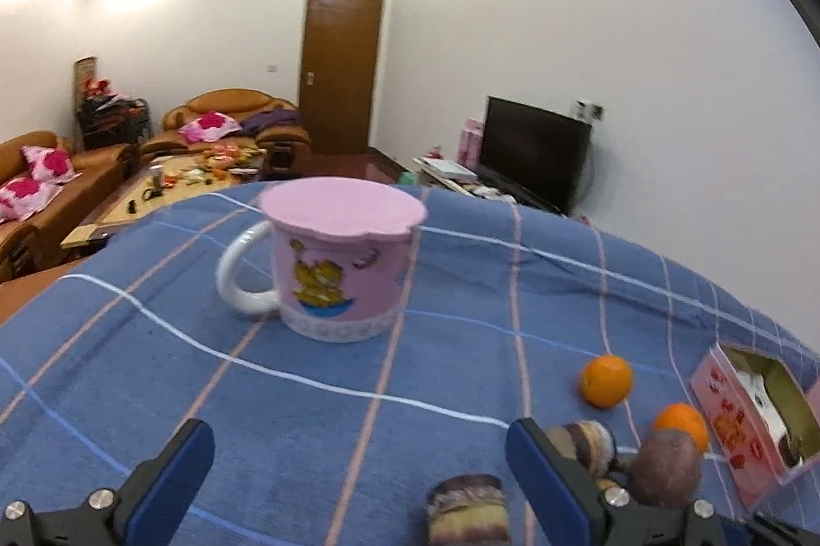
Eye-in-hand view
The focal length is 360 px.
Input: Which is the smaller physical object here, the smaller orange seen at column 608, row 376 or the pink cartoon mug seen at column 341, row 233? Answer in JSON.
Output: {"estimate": "smaller orange"}
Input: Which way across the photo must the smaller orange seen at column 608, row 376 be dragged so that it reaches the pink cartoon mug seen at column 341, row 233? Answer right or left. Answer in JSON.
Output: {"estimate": "left"}
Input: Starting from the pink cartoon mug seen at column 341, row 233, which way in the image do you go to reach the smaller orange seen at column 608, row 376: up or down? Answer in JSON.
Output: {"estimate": "down"}
